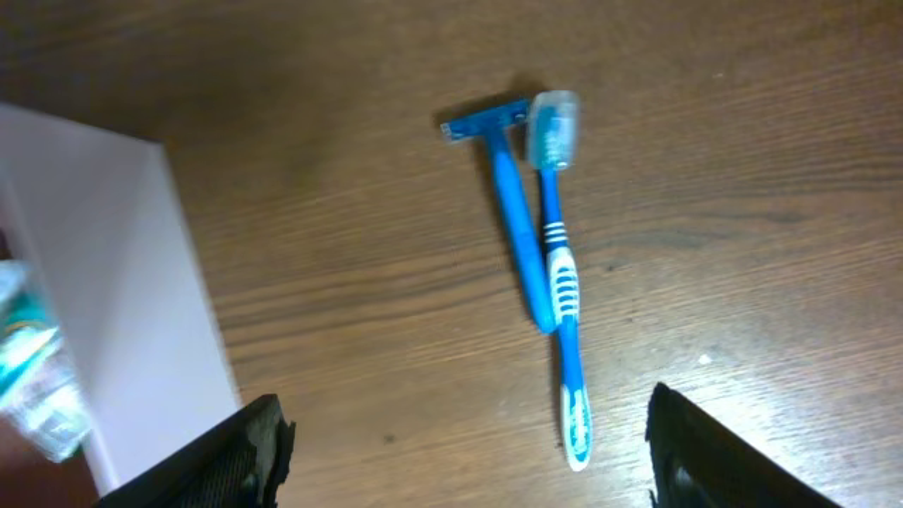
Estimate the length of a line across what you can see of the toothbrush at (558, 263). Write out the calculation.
True span: about 18.8 cm
Opposite edges: (551, 92), (567, 460)
Apparent span = sqrt((567 - 551)^2 + (460 - 92)^2) = 368 px
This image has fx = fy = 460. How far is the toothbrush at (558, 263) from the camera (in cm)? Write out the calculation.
Distance from the camera = focal length * true span / apparent span = 460 * 18.8 / 368 = 23.5 cm
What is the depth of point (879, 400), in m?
0.24
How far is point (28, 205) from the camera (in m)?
0.15
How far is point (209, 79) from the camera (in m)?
0.23
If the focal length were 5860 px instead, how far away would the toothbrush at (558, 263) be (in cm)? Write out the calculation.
Distance from the camera = focal length * true span / apparent span = 5860 * 18.8 / 368 = 299.4 cm
